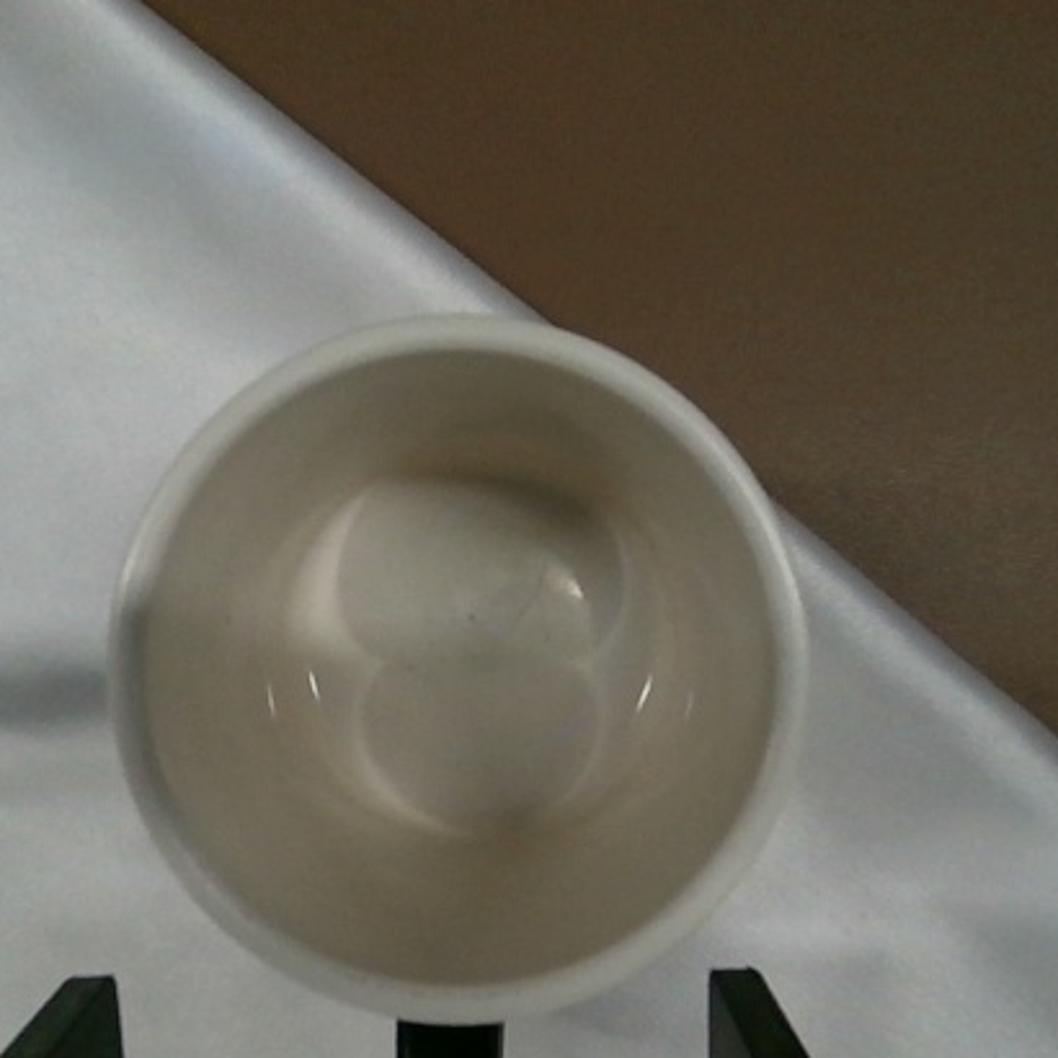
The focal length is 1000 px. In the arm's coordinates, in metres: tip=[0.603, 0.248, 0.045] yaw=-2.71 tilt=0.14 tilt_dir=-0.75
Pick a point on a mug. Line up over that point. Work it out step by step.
Mug: pixel (458, 630)
Going straight down, the gripper lands at: (418, 986)
Offset right in the picture ≈ 0.007 m
Offset up in the picture ≈ 0.058 m
Picture right, in the arm's axes = (cos(yaw), sin(yaw)) = (cos(-2.71), sin(-2.71)) = (-0.908, -0.418)
Picture up, in the arm's axes = (-sin(yaw), cos(yaw)) = (0.418, -0.908)
Move = offset right · picture right + offset up · picture up = 0.007 · (-0.908, -0.418) + 0.058 · (0.418, -0.908) = (0.018, -0.056) m
New position = tip + move = (0.603, 0.248) + (0.018, -0.056) = (0.621, 0.192) m
Distance to move = √(0.018² + (-0.056)²) = 0.059 m
Lined up before the move (within 0.02 m)? 0.059 ≥ 0.02, so no
